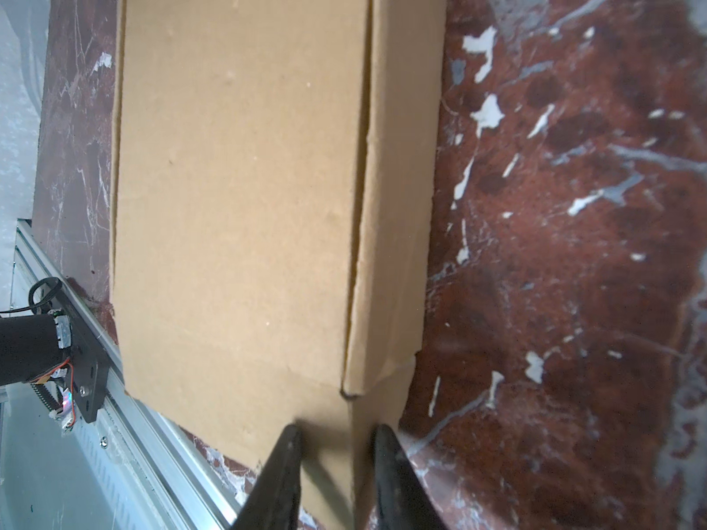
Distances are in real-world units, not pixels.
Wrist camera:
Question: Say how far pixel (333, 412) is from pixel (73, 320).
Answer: The distance from pixel (333, 412) to pixel (73, 320) is 36.3 cm.

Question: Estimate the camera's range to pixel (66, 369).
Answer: The camera sees pixel (66, 369) at a depth of 30.0 cm.

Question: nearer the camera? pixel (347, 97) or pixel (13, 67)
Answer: Pixel (347, 97) and pixel (13, 67) differ in depth, and the closer of them is pixel (347, 97).

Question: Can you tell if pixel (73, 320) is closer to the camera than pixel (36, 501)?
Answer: yep

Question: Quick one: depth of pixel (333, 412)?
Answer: The scene depth at pixel (333, 412) is 8.4 cm.

